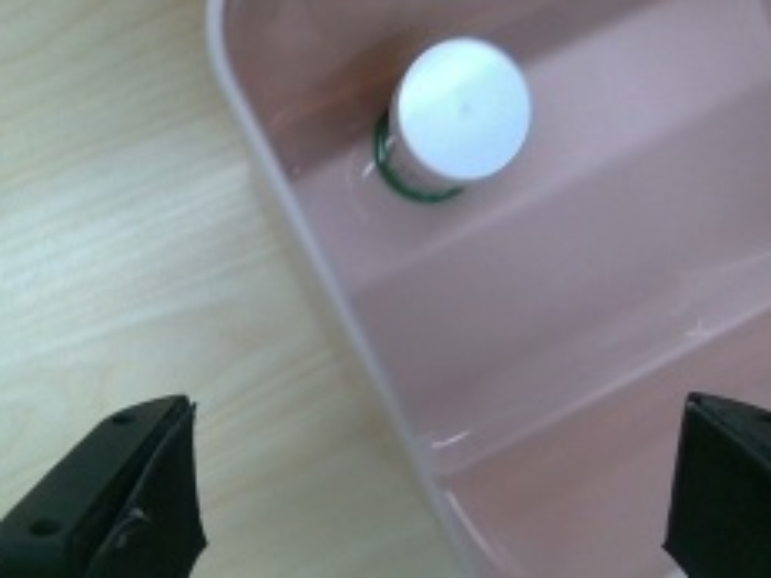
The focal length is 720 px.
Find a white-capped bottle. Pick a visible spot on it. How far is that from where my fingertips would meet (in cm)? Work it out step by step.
Where the fingertips would meet: pixel (427, 443), depth ≈ 11.4 cm
White-capped bottle: pixel (460, 111), depth ≈ 21.0 cm
Forward = object depth - fingertip depth = 21.0 - 11.4 = 9.6 cm
Right of the fingertips ≈ 1.8 cm
Down from the fingertips ≈ -9.0 cm
Total distance = √(forward² + right² + down²) = √(9.6² + 1.8² + (-9.0)²) = 13.3 cm
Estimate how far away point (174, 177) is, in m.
0.25
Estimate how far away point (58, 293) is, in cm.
25.2
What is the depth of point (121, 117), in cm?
24.8
